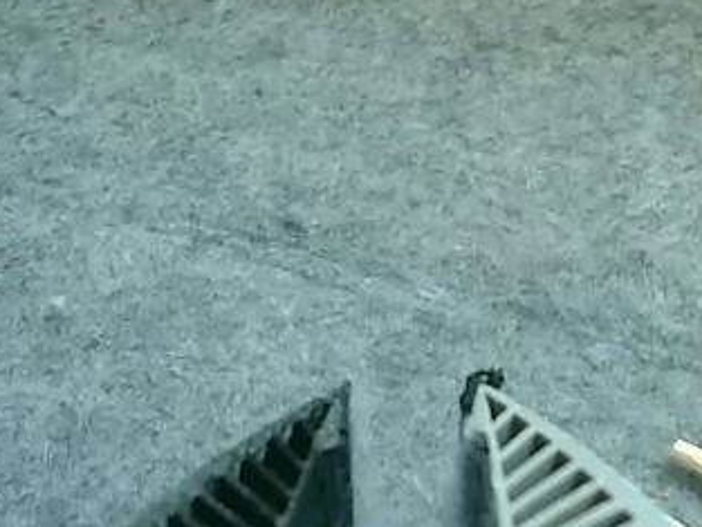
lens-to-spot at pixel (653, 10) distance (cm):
27.9
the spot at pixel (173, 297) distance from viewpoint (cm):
24.4
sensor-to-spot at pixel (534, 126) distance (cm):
26.0
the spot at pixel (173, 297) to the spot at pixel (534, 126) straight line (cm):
10.1
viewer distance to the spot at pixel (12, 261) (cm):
25.6
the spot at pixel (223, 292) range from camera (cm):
24.3
